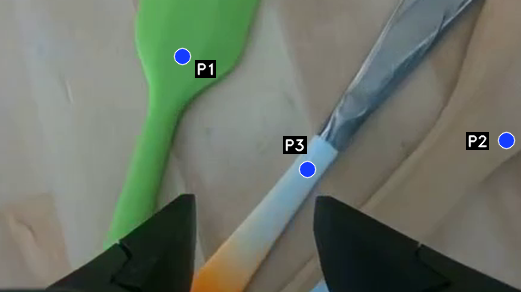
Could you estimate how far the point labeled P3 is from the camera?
Around 129 mm.
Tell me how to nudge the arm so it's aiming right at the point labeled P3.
Right: 18 mm, up: 3 mm.
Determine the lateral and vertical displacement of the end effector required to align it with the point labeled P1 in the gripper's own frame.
Left: 23 mm, up: 38 mm.
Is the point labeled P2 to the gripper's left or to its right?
Right.
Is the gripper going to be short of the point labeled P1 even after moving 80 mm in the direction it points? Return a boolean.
False
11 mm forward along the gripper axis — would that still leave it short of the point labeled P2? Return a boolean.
True
